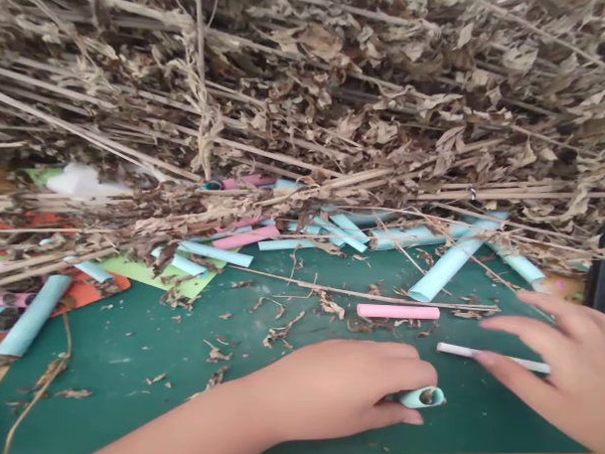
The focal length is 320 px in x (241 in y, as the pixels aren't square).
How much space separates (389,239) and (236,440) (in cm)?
24.3

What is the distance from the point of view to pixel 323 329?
255 millimetres

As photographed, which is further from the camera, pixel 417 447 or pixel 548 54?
pixel 548 54

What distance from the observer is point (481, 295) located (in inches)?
11.26

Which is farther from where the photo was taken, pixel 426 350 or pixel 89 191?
pixel 89 191

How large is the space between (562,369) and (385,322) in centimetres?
12.7

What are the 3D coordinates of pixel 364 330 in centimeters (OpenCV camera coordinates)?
(5.3, 11.8, 25.2)

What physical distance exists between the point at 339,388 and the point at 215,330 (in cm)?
13.9

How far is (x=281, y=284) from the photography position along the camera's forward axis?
0.957 feet

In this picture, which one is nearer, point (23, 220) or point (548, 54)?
point (548, 54)

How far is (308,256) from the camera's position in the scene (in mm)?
322

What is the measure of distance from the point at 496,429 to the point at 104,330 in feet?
1.056

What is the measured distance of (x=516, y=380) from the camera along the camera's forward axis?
17.1 centimetres

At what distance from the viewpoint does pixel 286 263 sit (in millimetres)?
311

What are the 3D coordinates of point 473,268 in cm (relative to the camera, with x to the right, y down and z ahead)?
(17.7, 5.7, 31.0)

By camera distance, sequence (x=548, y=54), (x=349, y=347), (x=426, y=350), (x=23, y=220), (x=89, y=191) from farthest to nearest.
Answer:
1. (x=89, y=191)
2. (x=23, y=220)
3. (x=548, y=54)
4. (x=426, y=350)
5. (x=349, y=347)

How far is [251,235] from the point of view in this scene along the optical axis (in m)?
0.324

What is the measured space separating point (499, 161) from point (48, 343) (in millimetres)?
437

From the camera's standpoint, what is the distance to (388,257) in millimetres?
323

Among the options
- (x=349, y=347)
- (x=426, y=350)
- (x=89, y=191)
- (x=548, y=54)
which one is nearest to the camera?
(x=349, y=347)

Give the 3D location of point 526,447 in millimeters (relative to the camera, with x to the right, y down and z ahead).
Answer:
(161, 209, 183)

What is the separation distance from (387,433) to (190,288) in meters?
0.222

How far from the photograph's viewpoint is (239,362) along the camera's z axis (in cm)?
22.9
